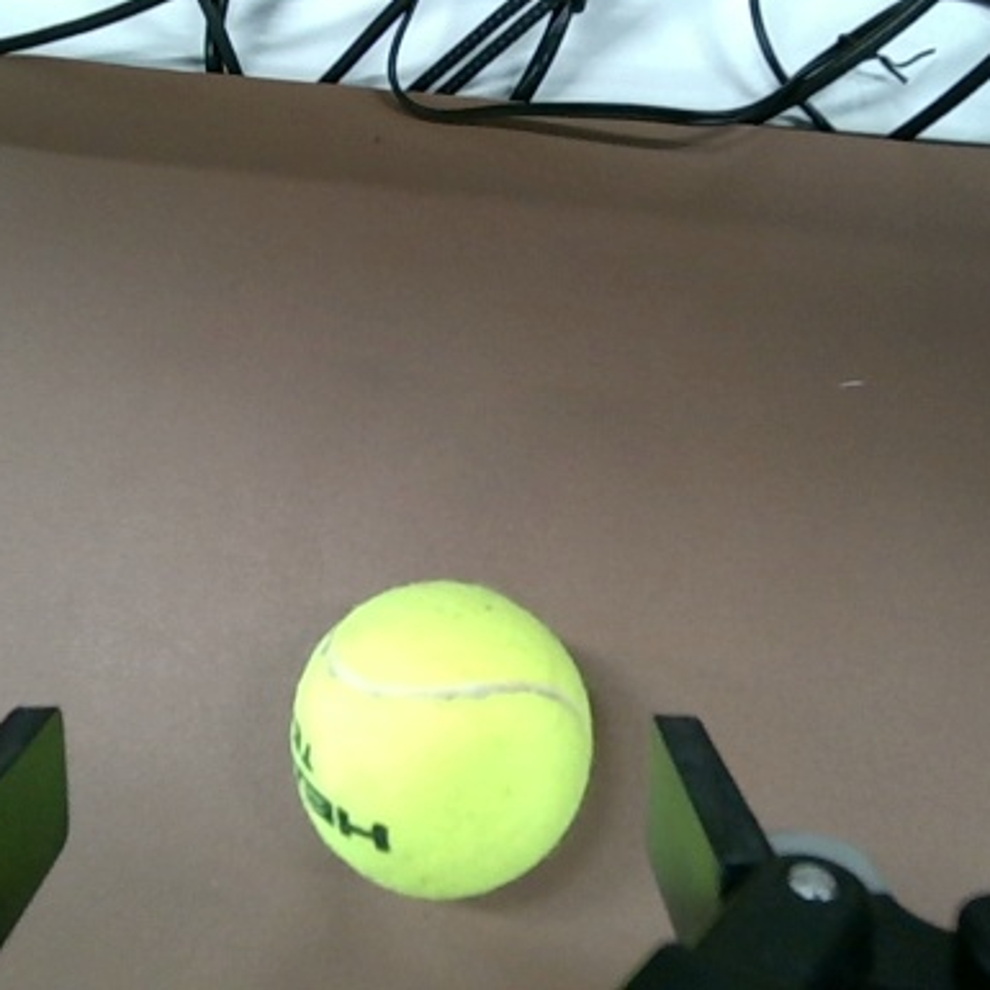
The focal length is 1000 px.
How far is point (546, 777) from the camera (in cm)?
20.1
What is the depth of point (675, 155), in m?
0.31
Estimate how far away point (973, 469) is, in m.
0.26
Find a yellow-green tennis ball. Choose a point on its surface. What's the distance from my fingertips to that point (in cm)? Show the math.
Where the fingertips would meet: pixel (365, 739), depth ~ 16.4 cm
Yellow-green tennis ball: pixel (438, 705), depth ~ 19.6 cm
Ahead = object depth - fingertip depth = 19.6 - 16.4 = 3.2 cm
Right of the fingertips ~ 1.2 cm
Down from the fingertips ~ 0.5 cm
Straight-line distance = sqrt(ahead**2 + right**2 + down**2) = sqrt(3.2**2 + 1.2**2 + 0.5**2) = 3.5 cm
